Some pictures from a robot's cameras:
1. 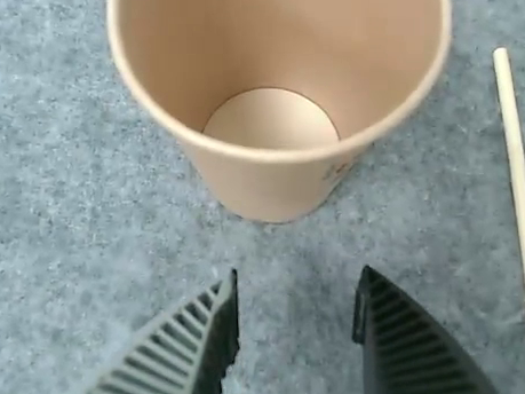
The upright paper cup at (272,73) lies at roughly 0.192 m from the camera.
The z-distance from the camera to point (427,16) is 0.117 m.
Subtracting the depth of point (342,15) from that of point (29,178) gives 0.044 m.
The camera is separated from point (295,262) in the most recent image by 0.186 m.
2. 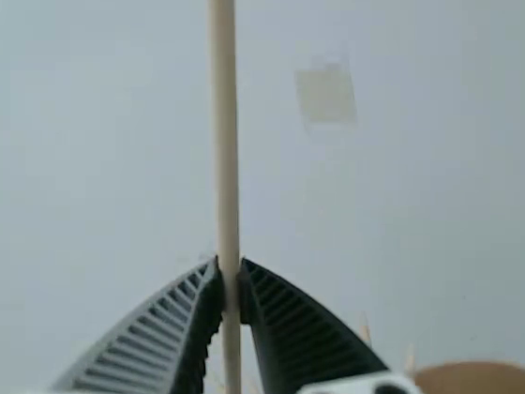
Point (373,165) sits 0.420 m from the camera.
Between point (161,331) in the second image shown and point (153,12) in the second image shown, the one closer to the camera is point (161,331) in the second image shown.
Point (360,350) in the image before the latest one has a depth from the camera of 0.177 m.
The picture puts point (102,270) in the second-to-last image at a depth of 0.185 m.
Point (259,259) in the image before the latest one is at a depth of 0.186 m.
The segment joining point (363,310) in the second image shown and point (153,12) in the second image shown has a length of 0.348 m.
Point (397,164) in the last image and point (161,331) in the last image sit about 0.371 m from each other.
